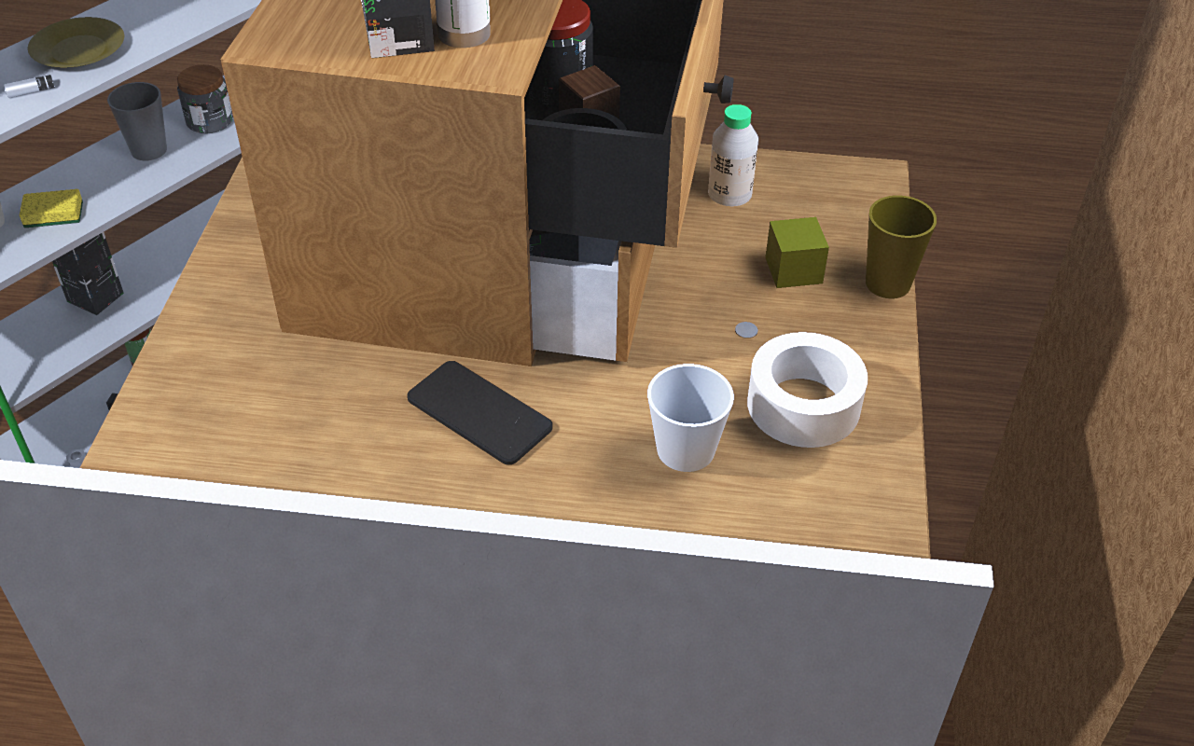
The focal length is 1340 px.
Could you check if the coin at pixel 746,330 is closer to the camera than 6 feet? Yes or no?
Yes
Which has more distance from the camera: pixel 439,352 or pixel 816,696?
Pixel 439,352
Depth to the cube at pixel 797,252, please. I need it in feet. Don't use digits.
Five feet
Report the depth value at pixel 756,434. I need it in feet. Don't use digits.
Four feet
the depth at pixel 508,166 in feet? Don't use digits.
Four feet
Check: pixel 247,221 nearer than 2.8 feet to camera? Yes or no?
No
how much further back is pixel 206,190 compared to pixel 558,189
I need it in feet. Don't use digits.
Six feet
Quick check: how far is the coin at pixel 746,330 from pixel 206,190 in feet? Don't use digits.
Seven feet
